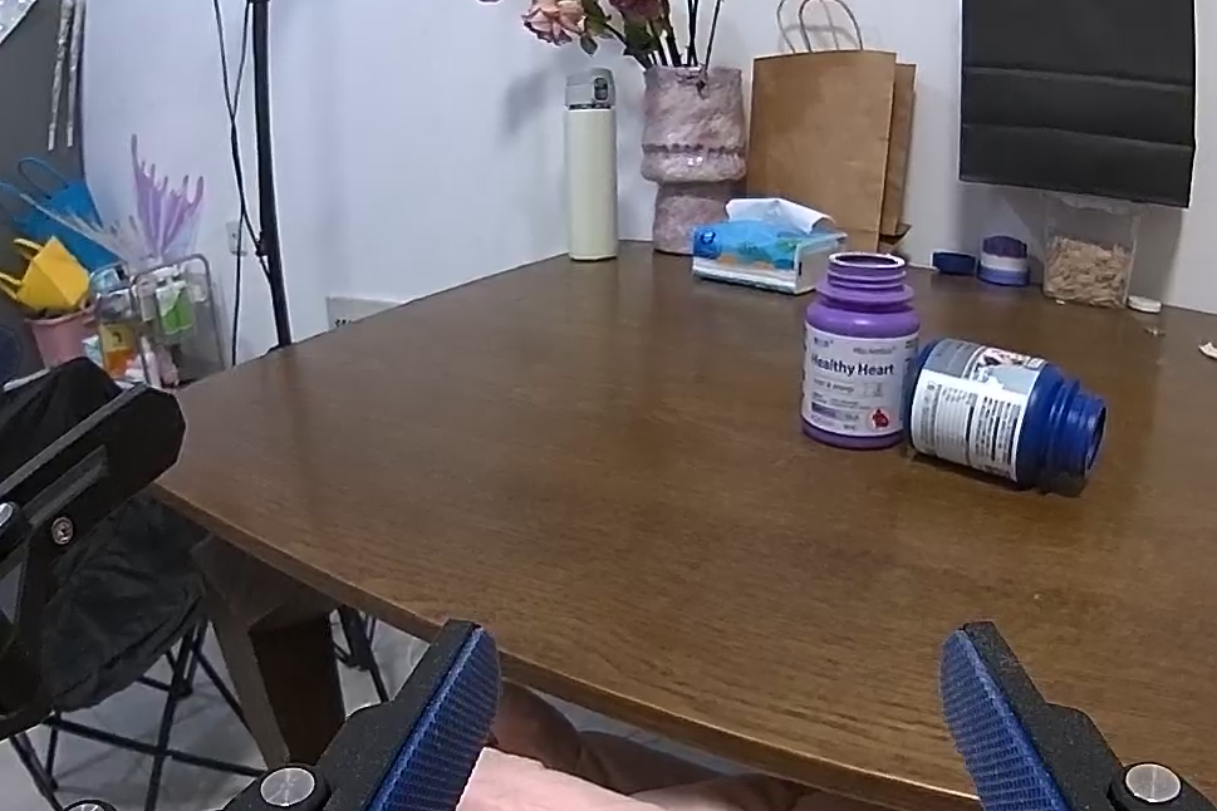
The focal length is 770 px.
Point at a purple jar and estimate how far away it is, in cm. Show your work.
Pixel: (860, 328)
Endpoints: (805, 348), (913, 352)
Apparent span = √((913 − 805)² + (352 − 348)²) = 108 px
Physical span ≈ 5.9 cm
Distance from the camera = focal length × physical span ÷ apparent span = 770 × 5.9 ÷ 108 = 42.1 cm
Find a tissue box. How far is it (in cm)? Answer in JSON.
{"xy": [742, 249], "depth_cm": 77.5}
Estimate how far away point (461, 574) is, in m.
0.305
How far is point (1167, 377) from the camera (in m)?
0.553
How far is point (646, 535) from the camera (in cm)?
33.8
